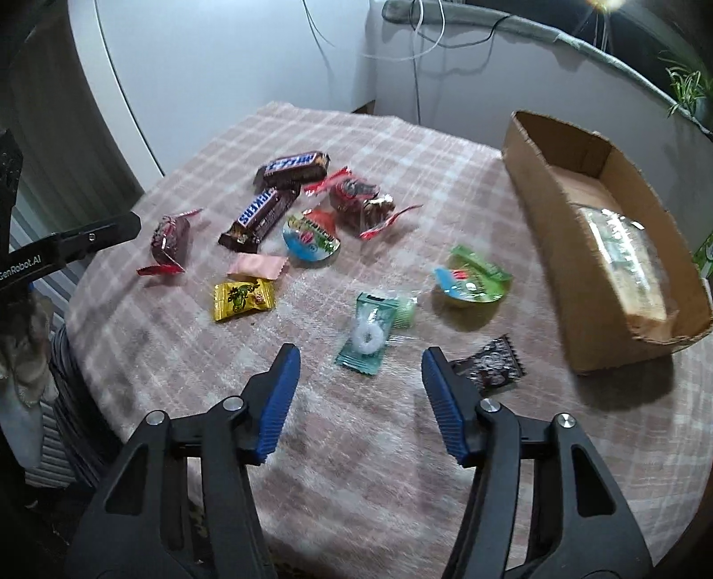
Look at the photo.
Operator: whats closer to the camera point (300, 140) or point (440, 158)
Robot: Point (440, 158).
Operator: dist point (160, 171) to point (555, 338), in m?
Robot: Around 0.499 m.
Operator: how far point (542, 372) from point (300, 140)
Give it in m.
Robot: Around 0.341 m.
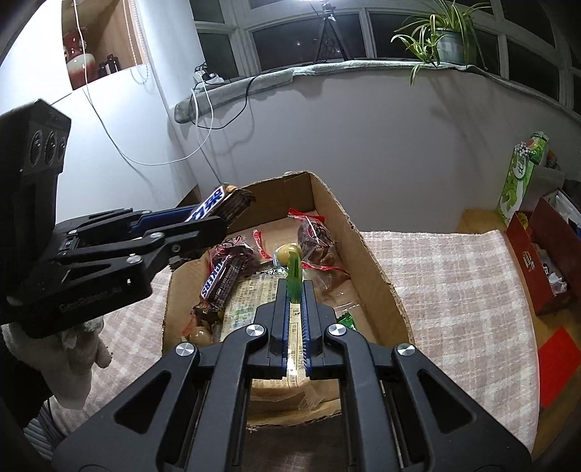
Operator: whats closer to the camera point (232, 325) or point (203, 80)
Robot: Point (232, 325).
Operator: dist point (353, 172) to point (203, 80), in m?
Robot: Around 0.659 m.
Operator: how far point (344, 301) from point (442, 222)
Give it in m.
Robot: Around 0.636 m.
